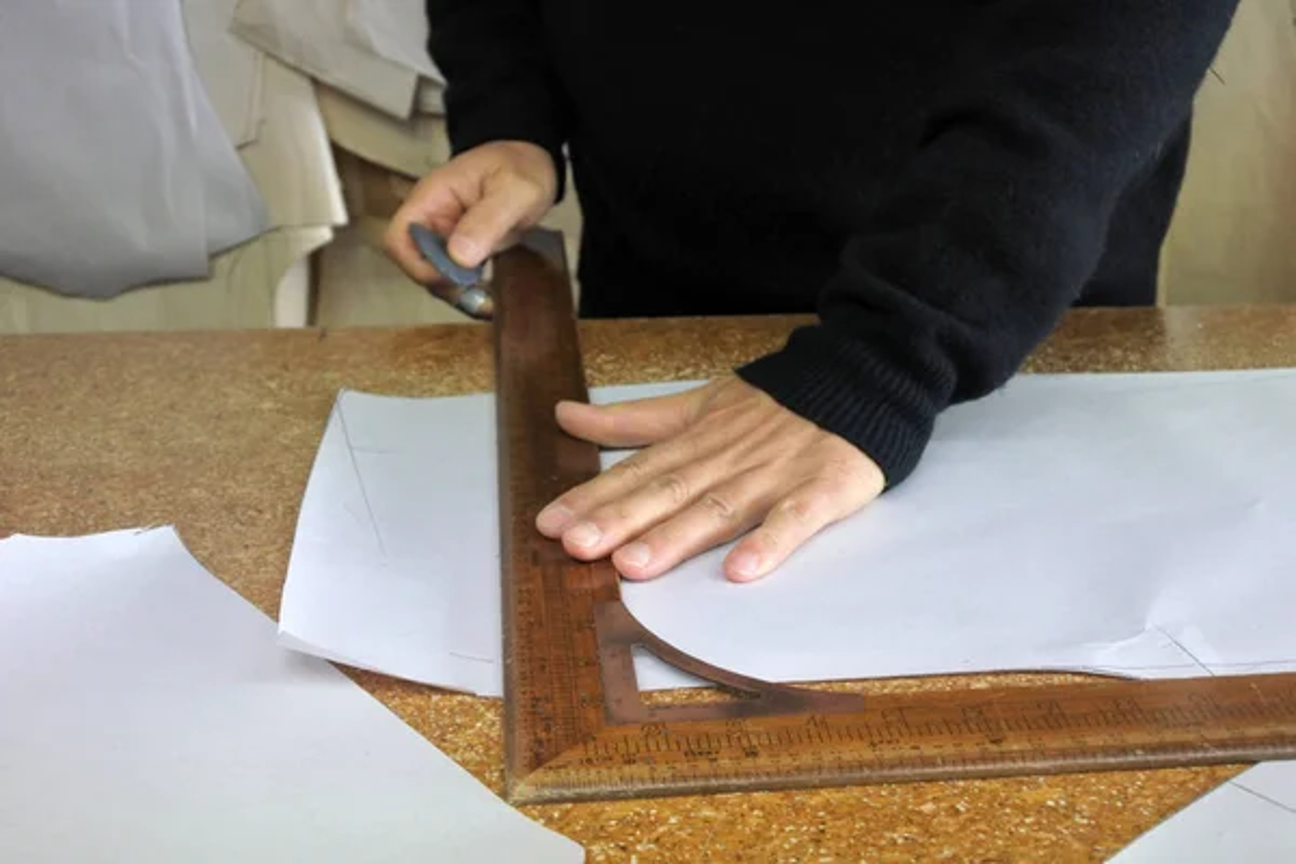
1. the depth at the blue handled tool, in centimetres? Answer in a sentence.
It's roughly 121.5 cm from the lens.
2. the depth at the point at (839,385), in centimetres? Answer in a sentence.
It's roughly 100.6 cm from the lens.
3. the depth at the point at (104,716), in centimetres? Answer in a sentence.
It's roughly 83.6 cm from the lens.
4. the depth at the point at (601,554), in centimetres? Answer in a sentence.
It's roughly 93.6 cm from the lens.
